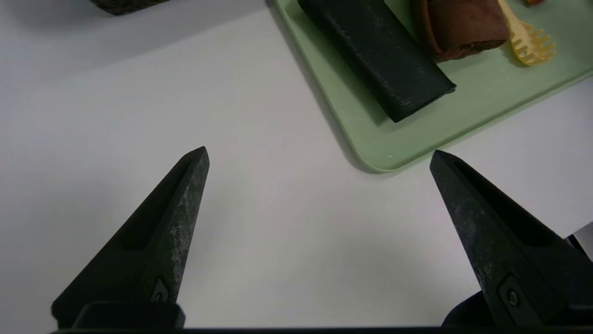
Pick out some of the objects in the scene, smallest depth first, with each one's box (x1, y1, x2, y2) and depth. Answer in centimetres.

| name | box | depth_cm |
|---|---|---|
| brown rolled cloth | [412, 0, 510, 61] | 29.0 |
| green tray | [277, 0, 593, 173] | 33.8 |

